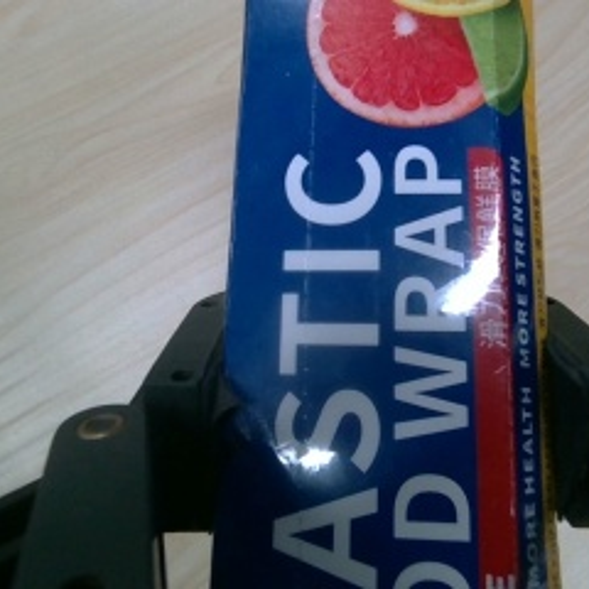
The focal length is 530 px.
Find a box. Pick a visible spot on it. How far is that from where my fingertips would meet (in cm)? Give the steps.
Where the fingertips would meet: at (370, 325), depth: about 11.2 cm
Box: at (388, 484), depth: about 7.3 cm
Ahead = object depth - fingertip depth = 7.3 - 11.2 = -3.9 cm
Right of the fingertips: about -0.1 cm
Down from the fingertips: about 2.0 cm
Total distance = sqrt(ahead^2 + right^2 + down^2) = sqrt((-3.9)^2 + (-0.1)^2 + 2.0^2) = 4.4 cm
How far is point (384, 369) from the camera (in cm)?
7.7
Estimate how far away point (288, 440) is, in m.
0.076
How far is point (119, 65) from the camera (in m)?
0.258
